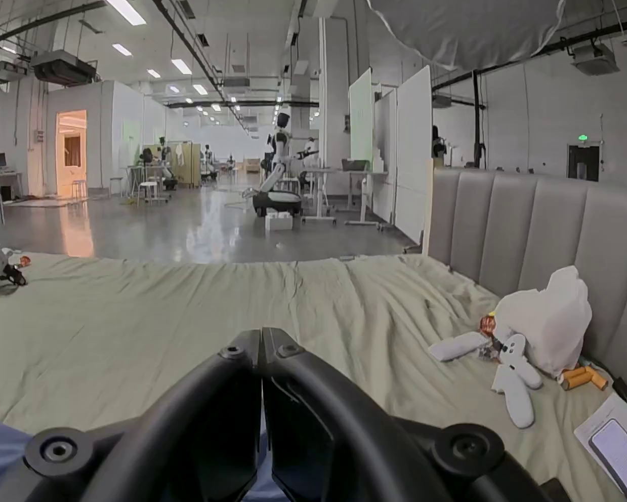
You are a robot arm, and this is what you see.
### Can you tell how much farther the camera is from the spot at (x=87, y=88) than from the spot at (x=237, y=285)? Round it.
3.8 metres

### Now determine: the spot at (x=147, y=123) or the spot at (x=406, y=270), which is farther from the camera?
the spot at (x=147, y=123)

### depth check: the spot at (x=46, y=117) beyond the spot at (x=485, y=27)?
yes

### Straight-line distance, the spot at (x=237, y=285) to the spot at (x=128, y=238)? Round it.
2.8 metres

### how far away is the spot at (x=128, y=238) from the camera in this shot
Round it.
2.9 metres

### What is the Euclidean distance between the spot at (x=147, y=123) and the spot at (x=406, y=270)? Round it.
7.6 metres

